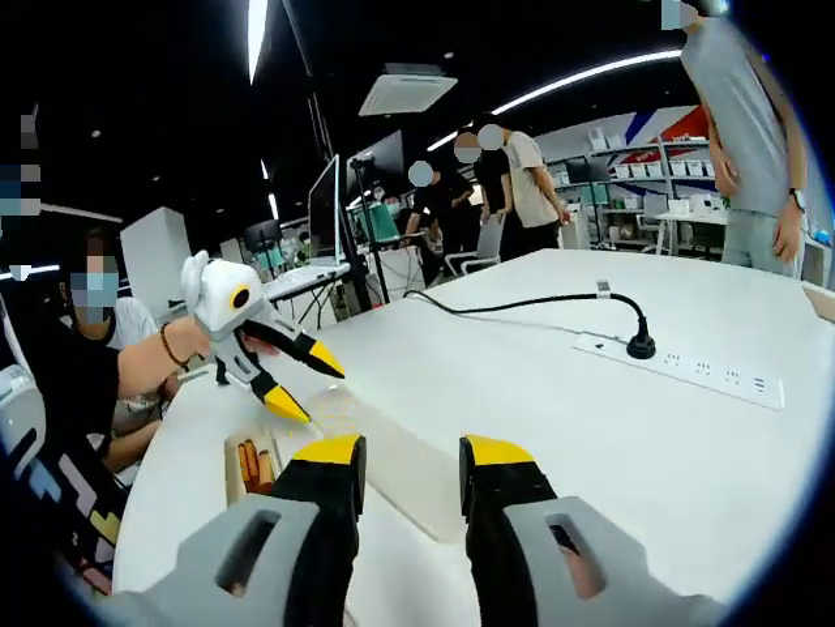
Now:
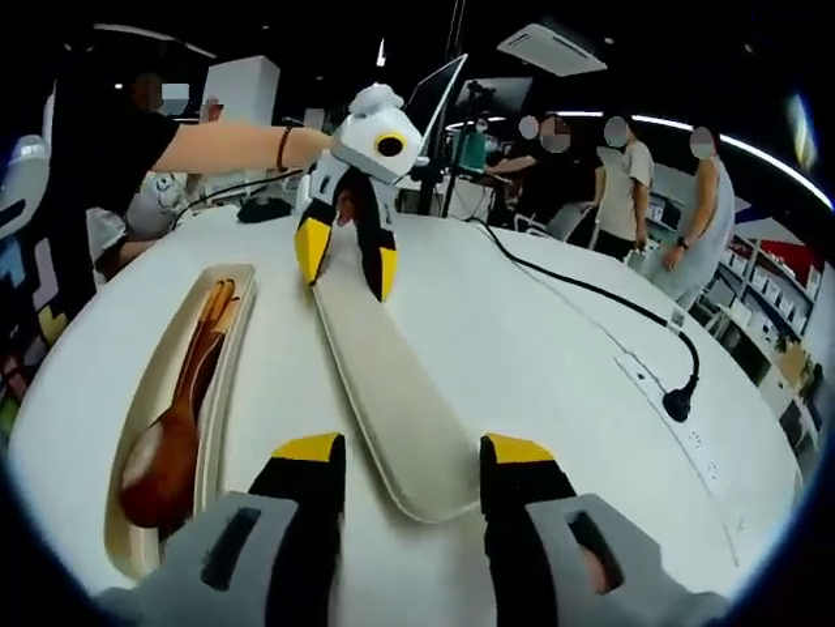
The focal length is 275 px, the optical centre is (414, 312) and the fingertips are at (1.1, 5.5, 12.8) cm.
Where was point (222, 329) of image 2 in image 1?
[269, 480]
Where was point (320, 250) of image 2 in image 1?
[291, 403]
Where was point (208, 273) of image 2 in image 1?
[229, 443]
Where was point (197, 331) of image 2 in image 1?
[248, 489]
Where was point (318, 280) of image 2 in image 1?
[311, 418]
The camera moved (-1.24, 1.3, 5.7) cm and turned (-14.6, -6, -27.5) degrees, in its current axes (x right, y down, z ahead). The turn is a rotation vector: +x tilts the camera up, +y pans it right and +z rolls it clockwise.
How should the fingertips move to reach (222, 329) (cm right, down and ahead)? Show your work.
Match in image 1: (269, 480)
Lens distortion: too large to triangulate
Estimated depth: about 15.2 cm
Right of the camera: about -12.9 cm
Down from the camera: about 1.2 cm
From the fingertips = (right, down, depth) - fingertips = (-12.9, 1.2, 15.2) - (1.1, 5.5, 12.8) = (-14.0, -4.3, 2.4) cm
Between the fingers? no
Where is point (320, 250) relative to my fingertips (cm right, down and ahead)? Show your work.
Match in image 1: (291, 403)
Lens distortion: too large to triangulate
Estimated depth: about 19.2 cm
Right of the camera: about -7.0 cm
Down from the camera: about -4.6 cm
From the fingertips = (right, down, depth) - fingertips = (-7.0, -4.6, 19.2) - (1.1, 5.5, 12.8) = (-8.1, -10.1, 6.4) cm
Between the fingers? no
